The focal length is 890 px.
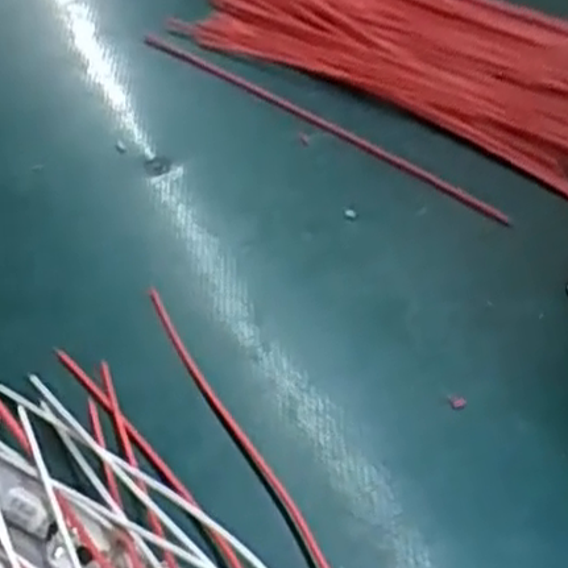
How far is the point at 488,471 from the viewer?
0.208 m

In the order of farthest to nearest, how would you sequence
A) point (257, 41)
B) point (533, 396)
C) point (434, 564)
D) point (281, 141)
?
point (257, 41), point (281, 141), point (533, 396), point (434, 564)

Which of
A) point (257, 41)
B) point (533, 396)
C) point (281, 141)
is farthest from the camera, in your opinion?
point (257, 41)

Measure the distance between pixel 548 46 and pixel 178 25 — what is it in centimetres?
13.0

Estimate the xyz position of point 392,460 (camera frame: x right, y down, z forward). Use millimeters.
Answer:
(26, 42, 210)

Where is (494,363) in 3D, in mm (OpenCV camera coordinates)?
(55, 20, 229)

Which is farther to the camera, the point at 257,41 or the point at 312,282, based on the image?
the point at 257,41

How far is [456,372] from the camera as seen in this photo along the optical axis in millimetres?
226

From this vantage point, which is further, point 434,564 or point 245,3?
point 245,3

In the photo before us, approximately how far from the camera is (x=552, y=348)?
235 millimetres

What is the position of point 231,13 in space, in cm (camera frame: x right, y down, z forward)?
(-1.8, -9.5, 32.4)

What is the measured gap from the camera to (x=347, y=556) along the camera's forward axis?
0.194m

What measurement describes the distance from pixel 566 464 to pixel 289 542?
0.230ft

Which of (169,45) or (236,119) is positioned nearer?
(236,119)

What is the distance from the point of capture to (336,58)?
31.2 centimetres

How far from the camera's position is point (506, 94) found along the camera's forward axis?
29.6cm

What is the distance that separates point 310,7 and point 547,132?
98mm

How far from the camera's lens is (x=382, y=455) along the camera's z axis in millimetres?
210

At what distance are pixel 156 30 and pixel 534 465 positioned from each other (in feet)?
0.674

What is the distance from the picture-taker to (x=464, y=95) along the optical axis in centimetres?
29.6

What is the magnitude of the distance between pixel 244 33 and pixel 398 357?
0.483ft

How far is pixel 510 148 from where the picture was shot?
0.916 ft
